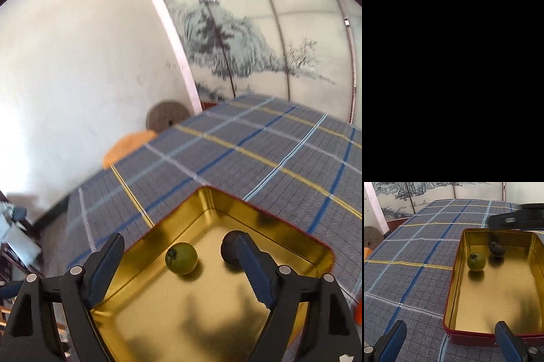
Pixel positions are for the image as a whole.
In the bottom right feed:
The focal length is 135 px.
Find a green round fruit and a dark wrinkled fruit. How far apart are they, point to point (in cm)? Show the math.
Green round fruit: at (476, 261), depth ≈ 23.9 cm
Dark wrinkled fruit: at (497, 249), depth ≈ 25.6 cm
Offset in the image plane ≈ 5.7 cm
Depth offset = 25.6 - 23.9 = 1.7 cm
Distance = √(offset in the image plane² + depth offset²) = √(5.7² + 1.7²) = 5.9 cm
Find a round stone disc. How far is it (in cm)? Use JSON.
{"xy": [364, 240], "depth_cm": 127.9}
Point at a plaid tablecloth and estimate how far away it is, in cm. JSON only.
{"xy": [416, 259], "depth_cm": 31.8}
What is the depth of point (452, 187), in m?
1.001
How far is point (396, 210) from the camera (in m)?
1.361
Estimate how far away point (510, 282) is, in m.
0.233
